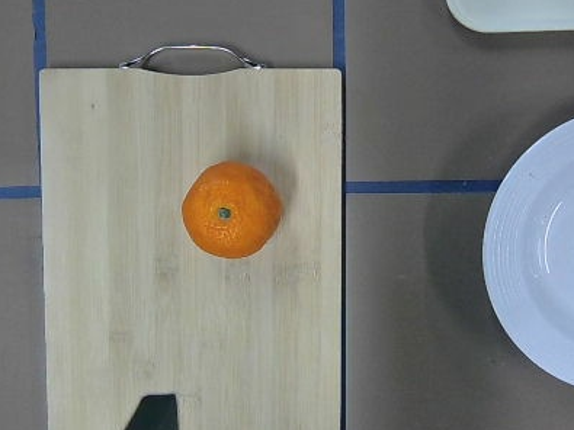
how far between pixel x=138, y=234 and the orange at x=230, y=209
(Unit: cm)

Somewhere around 11.3 centimeters.

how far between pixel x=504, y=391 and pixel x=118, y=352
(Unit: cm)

Somewhere around 32.2 centimeters.

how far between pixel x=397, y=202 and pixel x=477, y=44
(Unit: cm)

Somewhere around 14.2 centimeters.

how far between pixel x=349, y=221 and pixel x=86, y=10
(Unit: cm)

Somewhere around 27.3 centimeters.

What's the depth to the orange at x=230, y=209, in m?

That's 0.476 meters.

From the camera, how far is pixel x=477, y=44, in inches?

About 20.8 inches from the camera.

